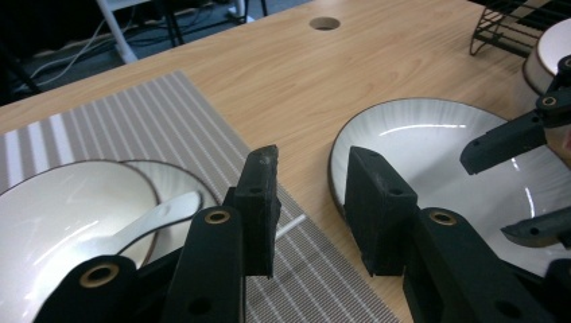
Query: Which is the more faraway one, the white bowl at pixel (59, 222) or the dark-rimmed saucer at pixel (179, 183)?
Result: dark-rimmed saucer
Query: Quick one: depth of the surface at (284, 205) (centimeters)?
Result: 25.0
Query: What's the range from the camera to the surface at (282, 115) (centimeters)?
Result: 32.9
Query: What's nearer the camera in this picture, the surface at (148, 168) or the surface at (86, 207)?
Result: surface at (86, 207)
